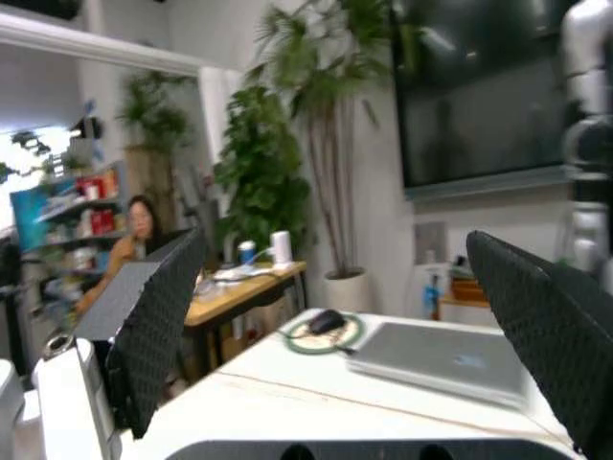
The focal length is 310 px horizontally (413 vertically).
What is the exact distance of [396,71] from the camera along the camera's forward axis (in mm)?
2196

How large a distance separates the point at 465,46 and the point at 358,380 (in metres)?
1.915

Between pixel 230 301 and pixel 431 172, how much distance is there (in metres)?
1.519

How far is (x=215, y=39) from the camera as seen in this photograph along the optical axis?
11.347 ft

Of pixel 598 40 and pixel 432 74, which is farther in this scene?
pixel 432 74

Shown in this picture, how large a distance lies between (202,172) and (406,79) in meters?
2.534

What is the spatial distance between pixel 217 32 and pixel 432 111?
249.4 centimetres

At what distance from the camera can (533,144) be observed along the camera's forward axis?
5.745 ft

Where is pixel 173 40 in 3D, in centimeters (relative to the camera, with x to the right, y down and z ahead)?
(-165.9, -185.1, 397.9)

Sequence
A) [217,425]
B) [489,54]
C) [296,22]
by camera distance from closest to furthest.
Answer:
[217,425], [489,54], [296,22]

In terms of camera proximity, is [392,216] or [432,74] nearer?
[432,74]

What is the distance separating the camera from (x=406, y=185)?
224.1 cm

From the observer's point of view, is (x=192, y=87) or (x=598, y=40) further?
(x=192, y=87)

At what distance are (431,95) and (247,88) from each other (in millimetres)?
1510

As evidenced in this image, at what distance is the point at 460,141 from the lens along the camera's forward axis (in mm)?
1988

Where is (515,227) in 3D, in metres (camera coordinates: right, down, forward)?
(1.354, -0.021, 1.943)

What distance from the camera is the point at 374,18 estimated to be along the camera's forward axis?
7.322ft

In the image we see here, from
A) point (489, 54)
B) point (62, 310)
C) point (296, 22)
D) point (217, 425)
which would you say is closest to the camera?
point (217, 425)

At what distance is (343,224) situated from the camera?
2676 millimetres

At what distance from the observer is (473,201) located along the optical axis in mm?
2086

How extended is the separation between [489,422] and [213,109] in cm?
292.7

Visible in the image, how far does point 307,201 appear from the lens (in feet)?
9.936

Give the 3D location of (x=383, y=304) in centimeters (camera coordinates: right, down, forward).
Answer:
(67.5, 45.0, 257.1)
